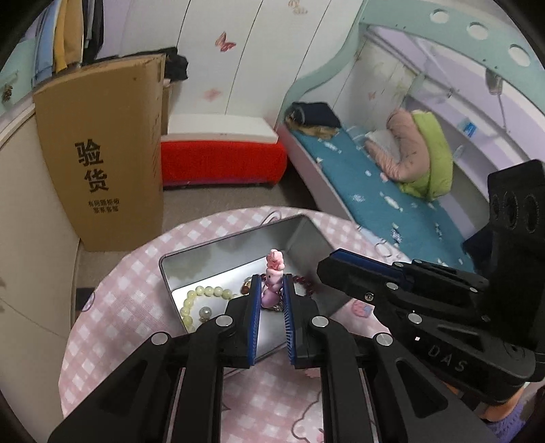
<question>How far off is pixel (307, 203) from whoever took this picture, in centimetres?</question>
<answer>around 148.4 centimetres</answer>
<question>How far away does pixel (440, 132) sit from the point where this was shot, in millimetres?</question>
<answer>around 1049 millimetres</answer>
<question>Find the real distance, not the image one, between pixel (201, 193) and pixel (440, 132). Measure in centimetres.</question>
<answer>around 173.7 centimetres</answer>
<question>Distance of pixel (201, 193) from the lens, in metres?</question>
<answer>around 1.254 metres</answer>
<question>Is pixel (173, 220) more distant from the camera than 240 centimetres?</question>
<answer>no</answer>
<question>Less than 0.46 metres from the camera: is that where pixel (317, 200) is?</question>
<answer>no</answer>
